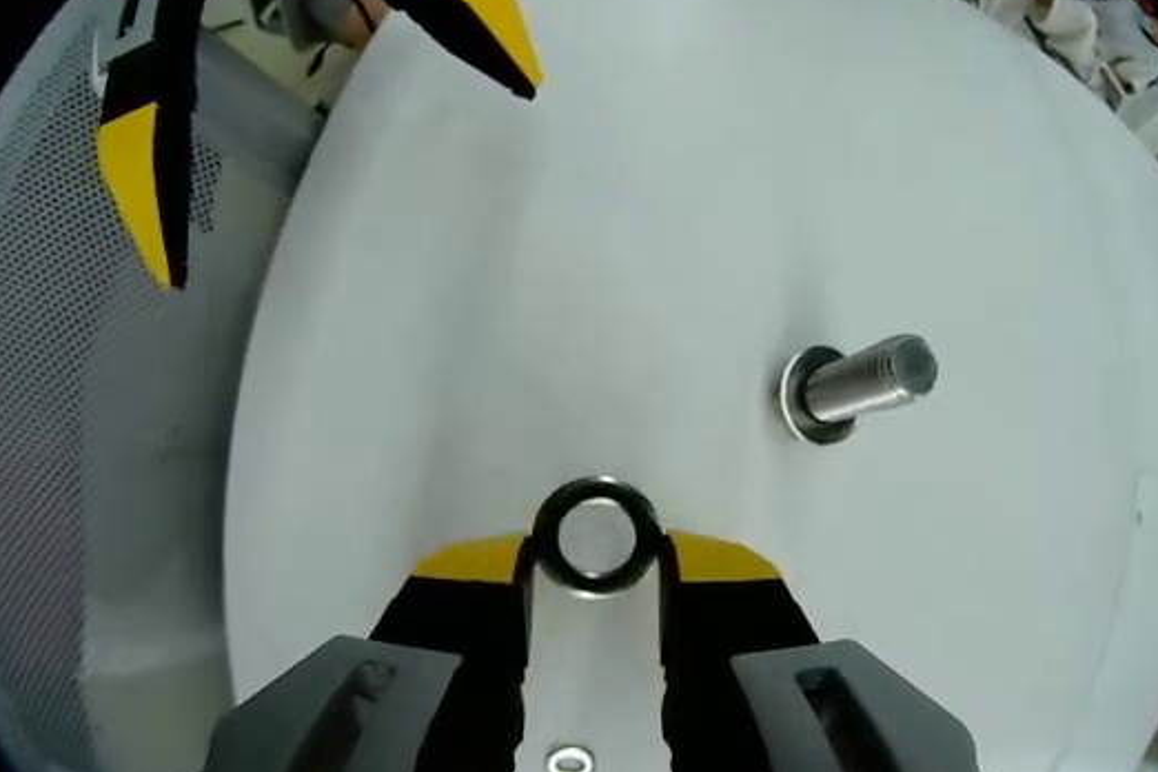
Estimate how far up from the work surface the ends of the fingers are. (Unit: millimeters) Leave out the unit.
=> 30
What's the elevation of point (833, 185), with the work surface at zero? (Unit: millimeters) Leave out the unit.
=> 0
